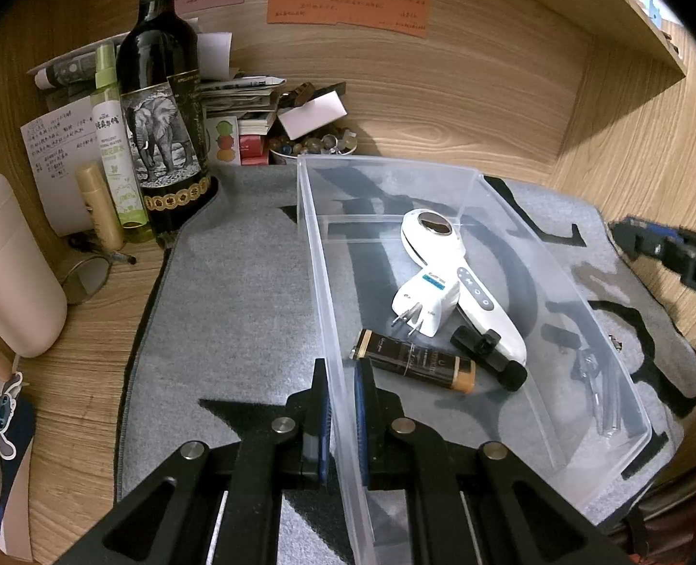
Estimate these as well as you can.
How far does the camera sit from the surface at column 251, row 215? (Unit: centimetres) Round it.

27 centimetres

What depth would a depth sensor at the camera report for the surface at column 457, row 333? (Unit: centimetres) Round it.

19 centimetres

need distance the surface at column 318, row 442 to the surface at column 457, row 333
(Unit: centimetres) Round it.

15 centimetres

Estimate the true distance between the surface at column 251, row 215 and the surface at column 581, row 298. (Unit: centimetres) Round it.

28 centimetres

